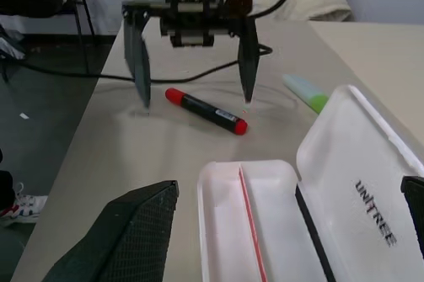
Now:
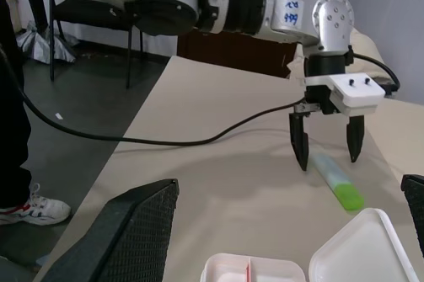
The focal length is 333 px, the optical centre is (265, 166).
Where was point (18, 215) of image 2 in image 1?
[10, 218]
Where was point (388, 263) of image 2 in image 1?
[363, 126]
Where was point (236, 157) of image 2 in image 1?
[210, 92]
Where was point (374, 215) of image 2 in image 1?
[346, 92]
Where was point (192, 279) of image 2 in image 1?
[190, 193]
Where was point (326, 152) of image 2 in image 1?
[296, 75]
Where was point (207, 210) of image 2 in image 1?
[192, 138]
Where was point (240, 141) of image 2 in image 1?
[211, 78]
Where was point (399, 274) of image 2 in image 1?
[375, 130]
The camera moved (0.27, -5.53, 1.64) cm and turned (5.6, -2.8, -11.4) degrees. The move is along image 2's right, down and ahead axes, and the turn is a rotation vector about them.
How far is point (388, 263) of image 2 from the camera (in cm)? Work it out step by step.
Match in image 1: (363, 126)
Lens distortion: small
Corrected for the turn = (363, 126) rotated by (-5.6, 2.8, 11.4) degrees = (383, 180)
Shift in y = 180 - 263 = -83 px
Pixels from centre = 180 - 166 = 14 px
Depth = (focal length * move down - pixels from centre * move ahead) / shift = (333 * (-5.53) - 14 * 1.64) / (-83) = (-1841.49 - 22.96) / (-83) = -1864.45 / (-83) = 22.5 cm
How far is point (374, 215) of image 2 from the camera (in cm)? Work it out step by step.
Match in image 1: (346, 92)
Lens distortion: small
Corrected for the turn = (346, 92) rotated by (-5.6, 2.8, 11.4) degrees = (372, 143)
Shift in y = 143 - 215 = -72 px
Pixels from centre = 143 - 166 = -23 px
Depth = (focal length * move down - pixels from centre * move ahead) / shift = (333 * (-5.53) - (-23) * 1.64) / (-72) = (-1841.49 - (-37.72)) / (-72) = -1803.77 / (-72) = 25.1 cm
